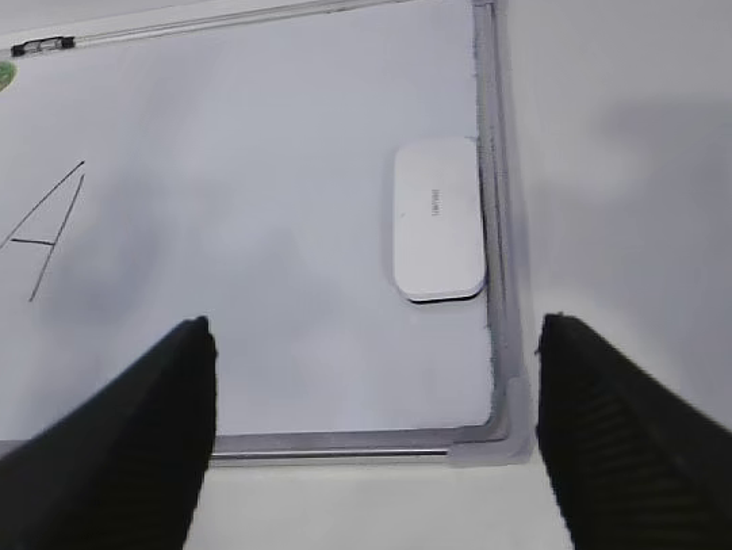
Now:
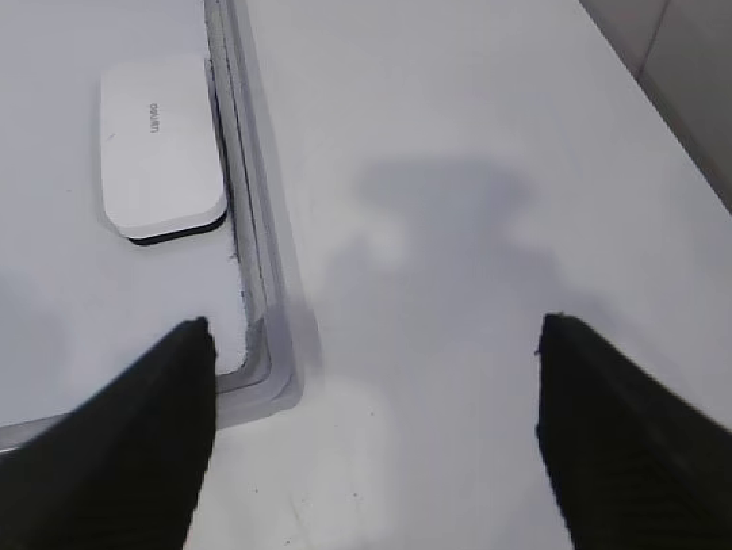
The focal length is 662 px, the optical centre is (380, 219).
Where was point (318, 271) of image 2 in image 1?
hidden
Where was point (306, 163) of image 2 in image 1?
[552, 246]
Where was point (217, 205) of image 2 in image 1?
[476, 286]
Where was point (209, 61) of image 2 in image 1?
[477, 141]
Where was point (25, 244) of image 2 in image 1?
[332, 287]
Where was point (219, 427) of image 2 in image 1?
[466, 467]
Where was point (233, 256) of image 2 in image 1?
[486, 326]
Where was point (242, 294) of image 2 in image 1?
[491, 360]
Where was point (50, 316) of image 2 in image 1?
[349, 350]
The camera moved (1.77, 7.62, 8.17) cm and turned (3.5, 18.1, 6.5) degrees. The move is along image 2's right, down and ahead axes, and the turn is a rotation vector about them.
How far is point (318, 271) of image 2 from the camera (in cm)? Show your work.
In image 1: hidden, so can't triangulate
Depth ≈ 35.2 cm
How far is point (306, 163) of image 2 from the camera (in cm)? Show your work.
In image 1: (552, 246)
Lens distortion: small
Without the rotation = (552, 246) rotated by (-3.5, -18.1, -6.5) degrees = (344, 278)
Shift in y = 278 - 163 = 115 px
Pixels from centre = 278 - 219 = 59 px
Depth = (focal length * move down - pixels from centre * move ahead) / shift = (662 * 7.62 - 59 * 8.17) / 115 = (5044.44 - 482.03) / 115 = 4562.41 / 115 = 39.7 cm
